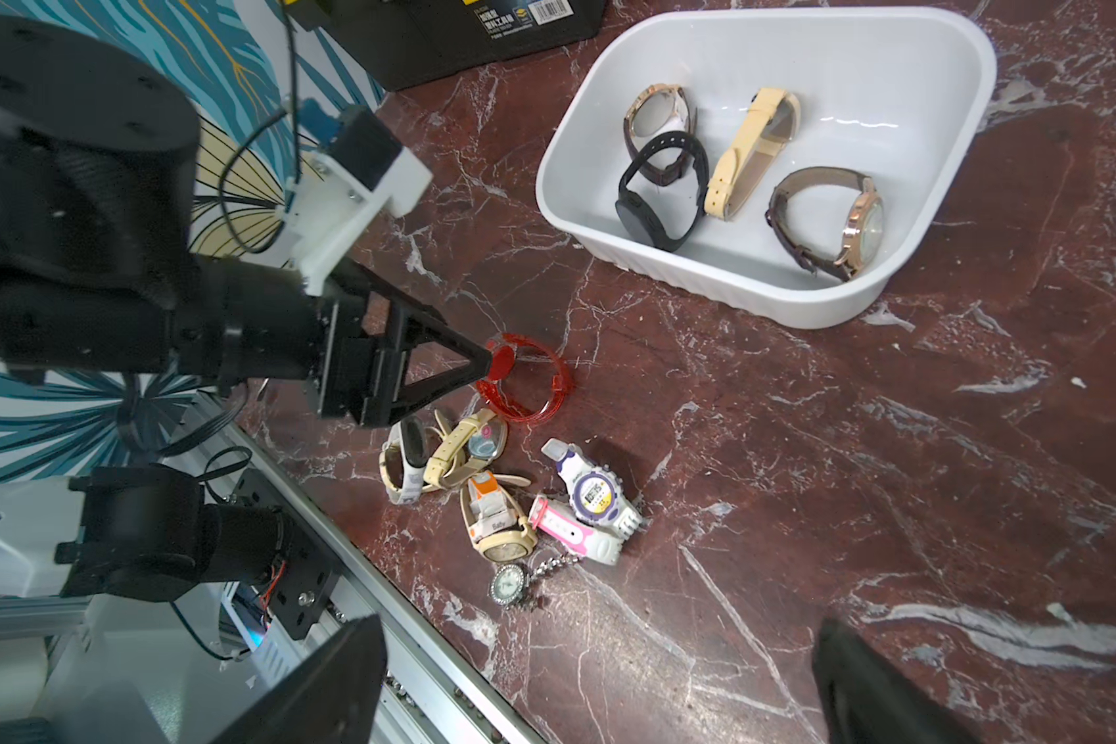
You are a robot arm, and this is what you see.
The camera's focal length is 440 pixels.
Question: Scanning the image column by column from right to left, which do you reach first, the brown watch at (865, 220) or the black watch at (642, 223)?
A: the brown watch
B: the black watch
Answer: A

Question: On a slide of this picture viewed from its reverse side, which way from the brown watch at (865, 220) is the black watch at (642, 223), right or left?
A: right
B: left
Answer: A

